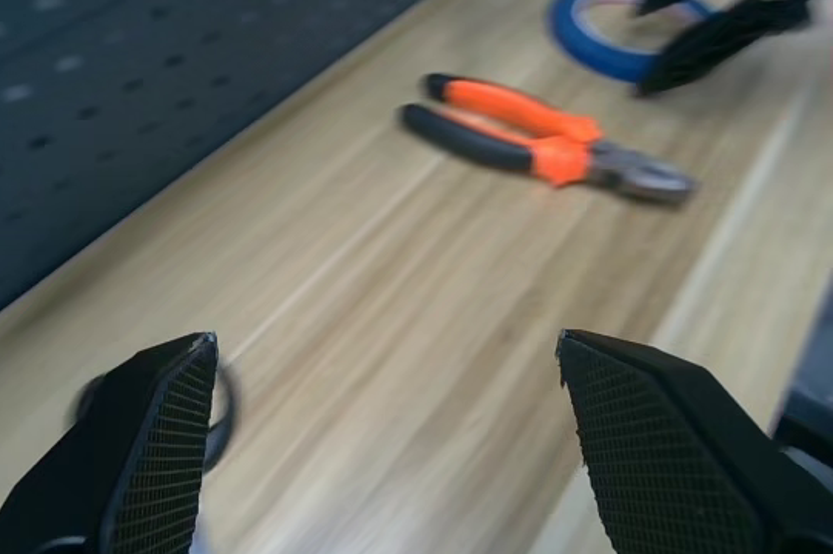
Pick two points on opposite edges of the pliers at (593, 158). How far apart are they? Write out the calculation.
Actual size ≈ 14.1 cm
Edges: (441, 107), (692, 191)
Size in pixels = √((692 - 441)² + (191 - 107)²) = 265 px
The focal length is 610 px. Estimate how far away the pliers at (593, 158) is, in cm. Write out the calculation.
Depth = focal length · actual size / size in pixels = 610 · 14.1 / 265 = 32.5 cm
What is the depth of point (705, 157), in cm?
33.5
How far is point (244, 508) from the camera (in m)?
0.23
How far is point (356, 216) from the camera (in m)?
0.30
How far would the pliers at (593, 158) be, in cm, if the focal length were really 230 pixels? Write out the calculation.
Depth = focal length · actual size / size in pixels = 230 · 14.1 / 265 = 12.2 cm
